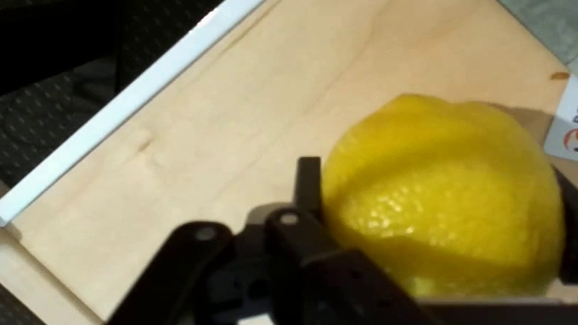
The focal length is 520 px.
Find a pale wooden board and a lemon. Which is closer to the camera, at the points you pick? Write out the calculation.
Pale wooden board: pixel (381, 26), depth ~ 17.3 cm
Lemon: pixel (440, 187), depth ~ 12.3 cm
Depths: 12.3 < 17.3
Answer: lemon
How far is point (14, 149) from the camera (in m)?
0.930
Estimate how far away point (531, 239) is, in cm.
12.1
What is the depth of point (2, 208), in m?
0.202
